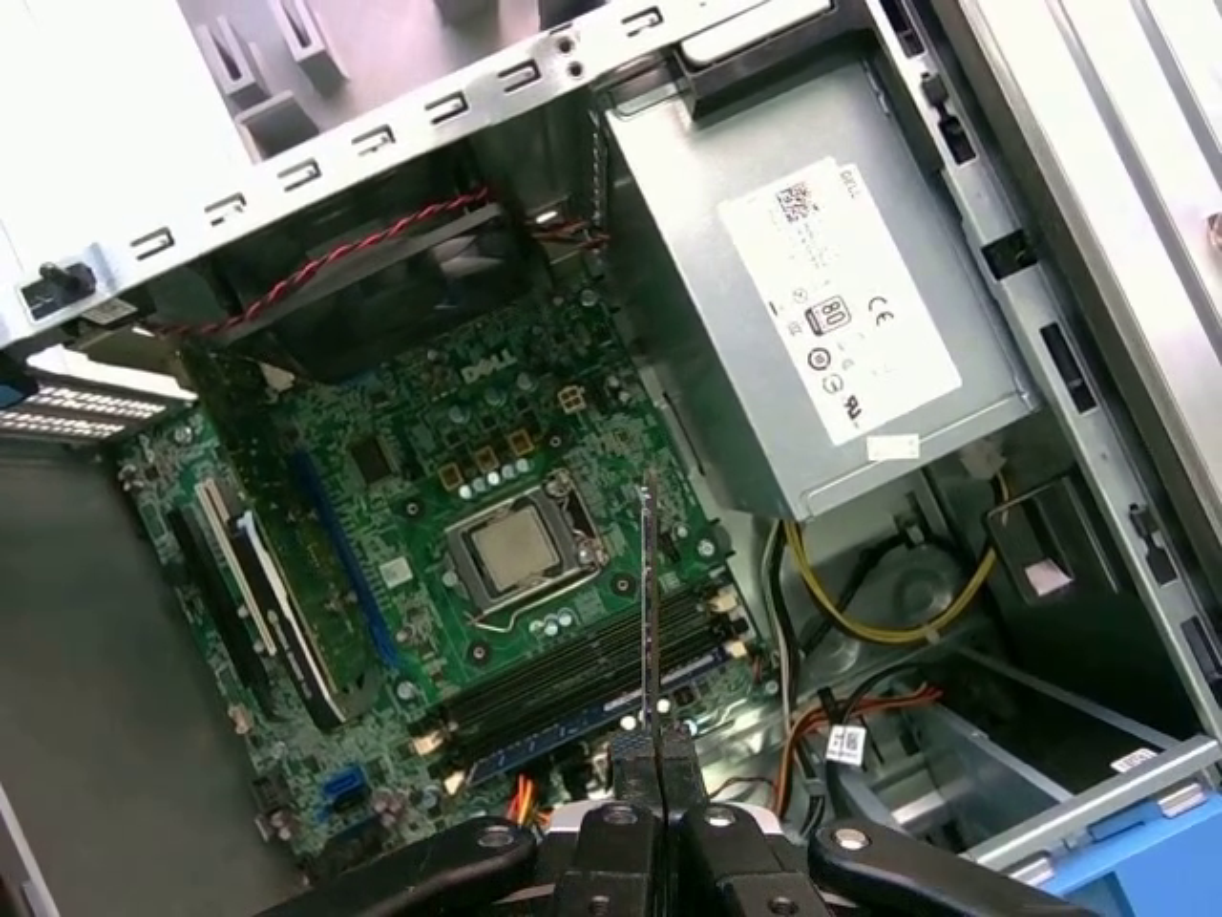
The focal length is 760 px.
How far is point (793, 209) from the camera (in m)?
0.222
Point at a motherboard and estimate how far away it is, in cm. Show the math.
Location: (401, 545)
Edges: (201, 646), (674, 455)
Size in the image = √((674 - 201)² + (646 - 455)²) = 510 px
Actual size ≈ 24.2 cm
Depth = focal length × actual size / size in the image = 760 × 24.2 / 510 = 36.1 cm
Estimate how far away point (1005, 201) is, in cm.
21.3
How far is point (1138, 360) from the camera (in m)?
0.203
